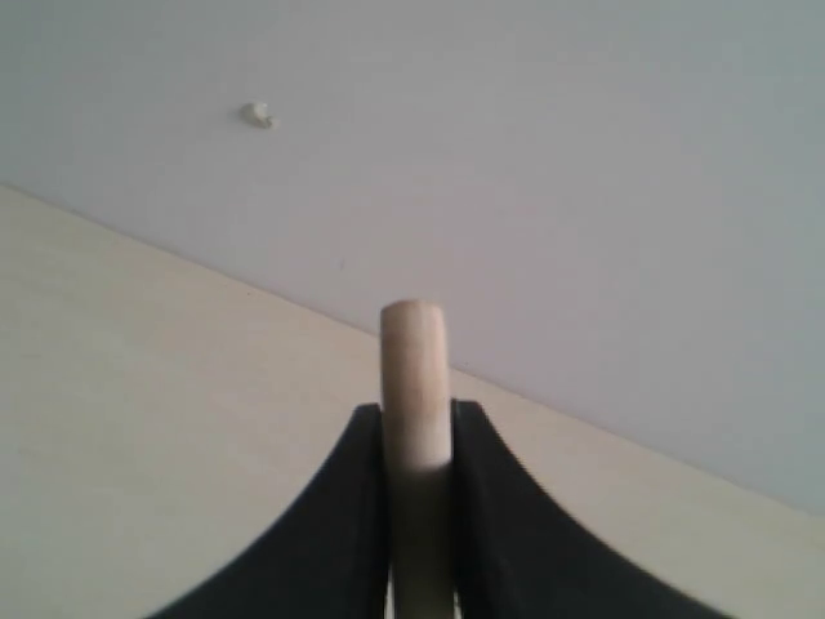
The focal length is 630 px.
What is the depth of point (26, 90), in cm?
44.6
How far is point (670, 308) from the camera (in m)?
0.420
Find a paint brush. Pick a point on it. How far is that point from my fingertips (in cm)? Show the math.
Where the fingertips would meet: at (419, 449), depth ~ 12.0 cm
Paint brush: at (414, 366), depth ~ 9.4 cm
Ahead = object depth - fingertip depth = 9.4 - 12.0 = -2.6 cm
Right of the fingertips ~ -0.1 cm
Down from the fingertips ~ -1.9 cm
Straight-line distance = sqrt(ahead**2 + right**2 + down**2) = sqrt((-2.6)**2 + (-0.1)**2 + (-1.9)**2) = 3.2 cm
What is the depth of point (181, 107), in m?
0.430
